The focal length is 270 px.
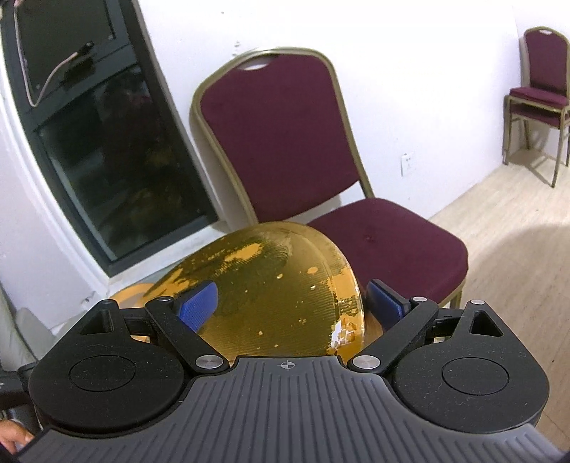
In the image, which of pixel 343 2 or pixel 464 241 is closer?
pixel 343 2

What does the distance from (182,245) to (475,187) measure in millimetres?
1569

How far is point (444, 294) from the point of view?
459 millimetres

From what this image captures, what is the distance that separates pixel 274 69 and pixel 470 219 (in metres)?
1.151

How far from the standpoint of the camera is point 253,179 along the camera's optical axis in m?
0.665

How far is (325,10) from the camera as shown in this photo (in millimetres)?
585

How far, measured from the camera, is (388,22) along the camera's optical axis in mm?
670

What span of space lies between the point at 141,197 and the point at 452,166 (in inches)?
53.24

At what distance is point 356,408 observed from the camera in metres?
0.043

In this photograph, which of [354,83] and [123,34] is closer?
[123,34]

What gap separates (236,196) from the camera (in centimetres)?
75.4

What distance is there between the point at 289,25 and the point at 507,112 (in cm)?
152.4

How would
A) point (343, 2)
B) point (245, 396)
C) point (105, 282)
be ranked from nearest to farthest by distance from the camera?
point (245, 396) < point (343, 2) < point (105, 282)

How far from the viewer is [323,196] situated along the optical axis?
0.728 metres

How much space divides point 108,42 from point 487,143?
1.828m

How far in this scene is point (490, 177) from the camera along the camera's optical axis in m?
1.350

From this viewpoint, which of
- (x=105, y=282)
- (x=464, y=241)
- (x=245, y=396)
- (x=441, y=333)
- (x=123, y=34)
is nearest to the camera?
(x=245, y=396)

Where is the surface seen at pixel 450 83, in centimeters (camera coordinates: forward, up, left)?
(90.1, 64.6, -70.2)

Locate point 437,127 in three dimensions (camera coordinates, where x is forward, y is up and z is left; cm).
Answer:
(97.8, 44.2, -63.5)

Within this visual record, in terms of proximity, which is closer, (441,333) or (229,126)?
(441,333)

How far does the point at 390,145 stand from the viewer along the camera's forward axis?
3.000ft

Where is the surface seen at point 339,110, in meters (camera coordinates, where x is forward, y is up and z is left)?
(0.672, 0.323, -0.130)

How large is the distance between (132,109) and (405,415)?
85.6 cm
